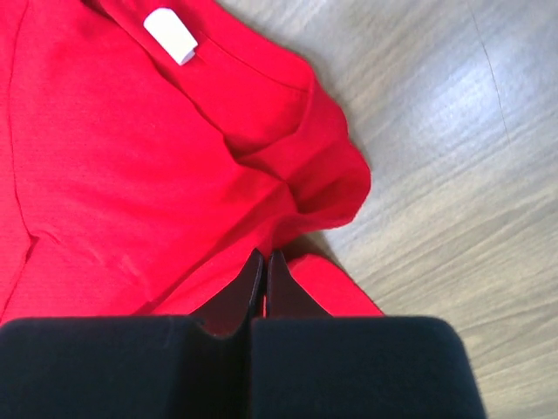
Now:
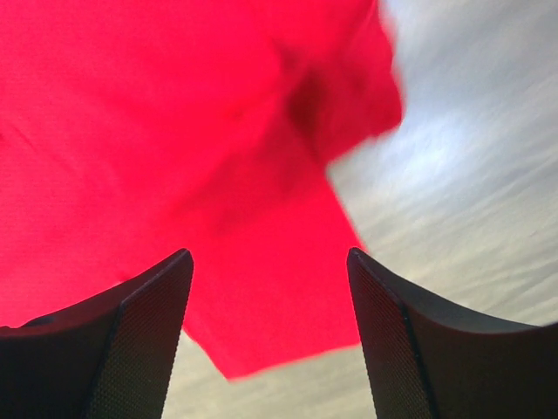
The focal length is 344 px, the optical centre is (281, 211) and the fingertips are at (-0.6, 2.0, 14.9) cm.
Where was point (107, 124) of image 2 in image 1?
[115, 222]
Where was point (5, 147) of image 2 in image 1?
[43, 248]
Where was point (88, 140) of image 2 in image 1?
[104, 235]
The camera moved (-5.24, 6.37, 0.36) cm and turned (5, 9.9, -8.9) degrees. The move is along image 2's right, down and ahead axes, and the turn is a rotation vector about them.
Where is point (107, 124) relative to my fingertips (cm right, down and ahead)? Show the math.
Same point in image 1: (115, 222)
Lens distortion: small
Corrected for the turn = (115, 222) rotated by (-5, -9.9, 8.9) degrees = (31, 221)
Parallax in y = 221 - 124 = 97 px
Pixels from centre = 221 - 211 = 10 px
Depth = (focal length × move down - pixels from centre × move ahead) / parallax = (344 × 6.37 - 10 × 0.36) / 97 = (2191.28 - 3.6) / 97 = 2187.68 / 97 = 22.6 cm
Right of the camera ≈ -11.6 cm
Down from the camera ≈ -5.8 cm
From the fingertips = (right, down, depth) - fingertips = (-11.6, -5.8, 22.6) - (-0.6, 2.0, 14.9) = (-11.0, -7.8, 7.7) cm
Between the fingers? no
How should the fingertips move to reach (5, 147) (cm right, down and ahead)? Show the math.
Same point in image 1: (43, 248)
Lens distortion: small
Corrected for the turn = (43, 248) rotated by (-5, -9.9, 8.9) degrees = (-67, 238)
Parallax in y = 238 - 147 = 91 px
Pixels from centre = 238 - 211 = 27 px
Depth = (focal length × move down - pixels from centre × move ahead) / parallax = (344 × 6.37 - 27 × 0.36) / 91 = (2191.28 - 9.72) / 91 = 2181.56 / 91 = 24.0 cm
Right of the camera ≈ -19.6 cm
Down from the camera ≈ -4.5 cm
From the fingertips = (right, down, depth) - fingertips = (-19.6, -4.5, 24.0) - (-0.6, 2.0, 14.9) = (-19.0, -6.5, 9.1) cm
Between the fingers? no
